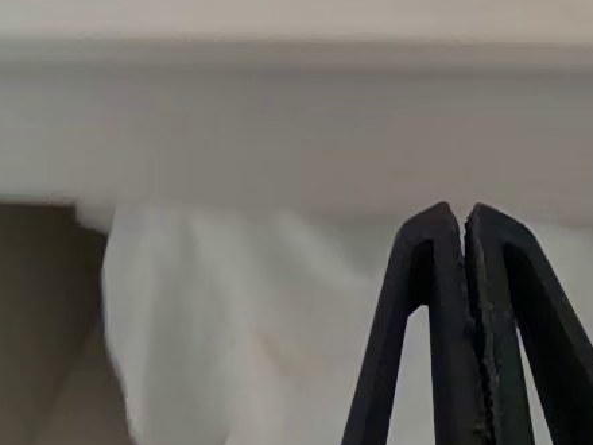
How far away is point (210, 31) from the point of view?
0.379 meters

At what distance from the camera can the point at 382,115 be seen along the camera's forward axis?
385 millimetres

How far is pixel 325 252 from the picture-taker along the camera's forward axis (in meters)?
0.596

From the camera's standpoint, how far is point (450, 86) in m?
0.367

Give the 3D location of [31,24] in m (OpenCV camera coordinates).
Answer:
(-0.115, -0.086, 0.403)

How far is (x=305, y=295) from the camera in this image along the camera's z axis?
0.620 meters

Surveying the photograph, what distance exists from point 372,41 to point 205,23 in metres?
0.074

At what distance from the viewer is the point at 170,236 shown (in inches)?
24.37

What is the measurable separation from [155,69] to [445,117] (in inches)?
5.06

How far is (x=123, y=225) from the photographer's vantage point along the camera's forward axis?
2.031 ft

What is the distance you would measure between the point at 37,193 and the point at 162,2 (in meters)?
0.131

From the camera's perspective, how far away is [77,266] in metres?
0.919

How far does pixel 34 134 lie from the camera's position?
440mm

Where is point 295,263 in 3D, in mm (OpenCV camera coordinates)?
(0, 29, 607)

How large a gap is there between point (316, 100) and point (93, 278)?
613mm

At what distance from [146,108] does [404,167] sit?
0.122 m

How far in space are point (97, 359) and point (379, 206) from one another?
0.558 meters

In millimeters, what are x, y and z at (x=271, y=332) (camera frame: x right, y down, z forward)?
(-18, 82, 647)
